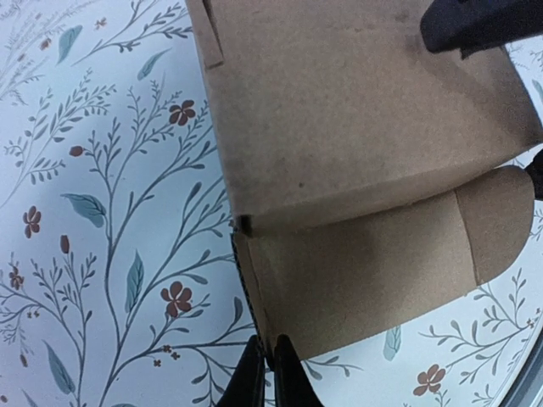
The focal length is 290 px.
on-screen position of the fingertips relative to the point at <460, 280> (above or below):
below
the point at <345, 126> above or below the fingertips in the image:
above
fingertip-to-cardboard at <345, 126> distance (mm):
78
